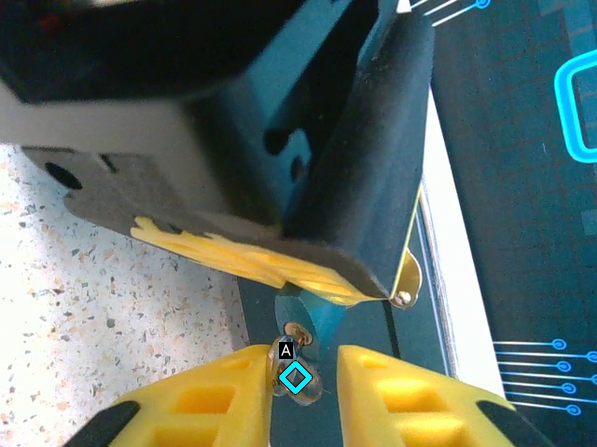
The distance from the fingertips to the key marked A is 0.005 meters.
